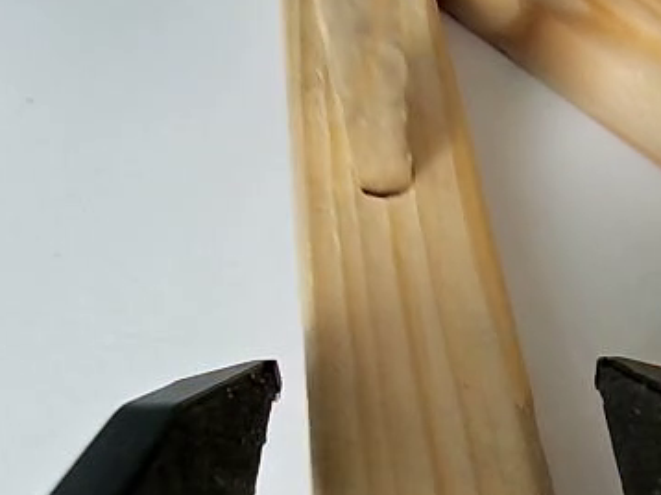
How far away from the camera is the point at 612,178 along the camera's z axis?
0.142 meters

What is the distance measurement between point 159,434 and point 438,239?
0.067 meters

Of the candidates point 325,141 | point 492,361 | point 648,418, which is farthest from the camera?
point 325,141

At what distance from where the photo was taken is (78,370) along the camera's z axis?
13.6cm

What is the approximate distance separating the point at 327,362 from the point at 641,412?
0.054 metres

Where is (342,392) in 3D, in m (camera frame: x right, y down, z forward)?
(0.002, 0.026, 0.099)

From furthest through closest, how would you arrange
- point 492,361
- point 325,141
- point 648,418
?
point 325,141 → point 492,361 → point 648,418

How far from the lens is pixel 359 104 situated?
111 mm

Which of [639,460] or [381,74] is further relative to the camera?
[381,74]

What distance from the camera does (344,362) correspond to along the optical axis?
10.2cm

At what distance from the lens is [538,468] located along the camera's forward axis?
0.084 m

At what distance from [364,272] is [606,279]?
59 millimetres

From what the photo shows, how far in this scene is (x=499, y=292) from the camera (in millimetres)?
105

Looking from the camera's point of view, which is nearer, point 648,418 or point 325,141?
point 648,418

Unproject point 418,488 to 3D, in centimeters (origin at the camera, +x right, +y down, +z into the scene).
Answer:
(1.4, 3.9, 8.6)

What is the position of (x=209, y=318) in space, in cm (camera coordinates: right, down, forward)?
(-2.9, 1.8, 14.0)

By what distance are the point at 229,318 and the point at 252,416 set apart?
0.185 feet

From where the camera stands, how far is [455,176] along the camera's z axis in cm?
12.0

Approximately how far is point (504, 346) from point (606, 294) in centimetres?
4.2

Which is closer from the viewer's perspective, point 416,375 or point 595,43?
point 416,375

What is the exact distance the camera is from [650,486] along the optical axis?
6.7 cm

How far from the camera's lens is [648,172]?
0.141 m

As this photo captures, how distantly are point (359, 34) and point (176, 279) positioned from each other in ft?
0.248
